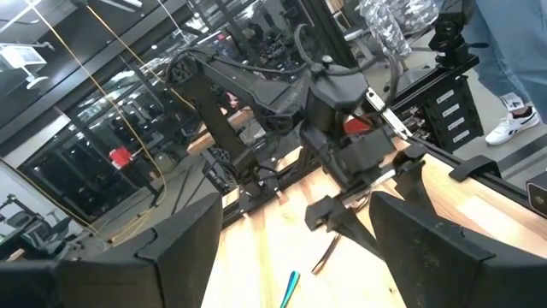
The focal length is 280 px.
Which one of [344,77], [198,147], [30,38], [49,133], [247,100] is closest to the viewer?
[344,77]

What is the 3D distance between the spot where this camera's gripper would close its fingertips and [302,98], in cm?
26.4

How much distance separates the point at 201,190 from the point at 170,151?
123.6 cm

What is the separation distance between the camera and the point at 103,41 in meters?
3.90

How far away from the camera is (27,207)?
3.96 m

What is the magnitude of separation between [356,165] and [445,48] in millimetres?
557

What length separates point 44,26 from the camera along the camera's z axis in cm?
374.3

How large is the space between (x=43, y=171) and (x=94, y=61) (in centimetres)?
194.3

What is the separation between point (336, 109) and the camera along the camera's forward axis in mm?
322

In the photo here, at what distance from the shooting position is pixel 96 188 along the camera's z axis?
447.7cm

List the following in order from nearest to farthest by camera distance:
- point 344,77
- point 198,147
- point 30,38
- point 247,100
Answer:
point 344,77
point 247,100
point 198,147
point 30,38

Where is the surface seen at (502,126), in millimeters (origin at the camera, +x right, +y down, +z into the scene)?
(1261, -170, 1520)

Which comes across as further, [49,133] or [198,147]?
[49,133]

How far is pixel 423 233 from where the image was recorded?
7.4cm

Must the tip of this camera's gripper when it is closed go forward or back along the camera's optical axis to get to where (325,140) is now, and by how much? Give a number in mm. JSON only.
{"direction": "forward", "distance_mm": 255}

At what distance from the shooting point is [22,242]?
3.45m

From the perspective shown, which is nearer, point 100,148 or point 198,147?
point 198,147

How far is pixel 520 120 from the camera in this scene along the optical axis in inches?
57.44

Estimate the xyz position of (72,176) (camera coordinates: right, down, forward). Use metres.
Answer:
(-3.247, 0.318, 4.381)

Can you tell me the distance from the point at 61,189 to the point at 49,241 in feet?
2.71

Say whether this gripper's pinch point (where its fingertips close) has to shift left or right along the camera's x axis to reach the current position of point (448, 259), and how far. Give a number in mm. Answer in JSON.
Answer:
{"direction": "right", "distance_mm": 31}

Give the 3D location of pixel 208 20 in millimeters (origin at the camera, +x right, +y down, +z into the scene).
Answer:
(-927, -1874, 3801)

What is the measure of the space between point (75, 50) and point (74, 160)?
166.0 centimetres

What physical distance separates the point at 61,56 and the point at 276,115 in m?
4.83

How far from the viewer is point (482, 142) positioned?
5.300 ft

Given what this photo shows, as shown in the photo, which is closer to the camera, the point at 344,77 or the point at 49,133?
the point at 344,77

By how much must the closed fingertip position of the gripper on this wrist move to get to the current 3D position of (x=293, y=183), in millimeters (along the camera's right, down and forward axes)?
(39, 52, 629)
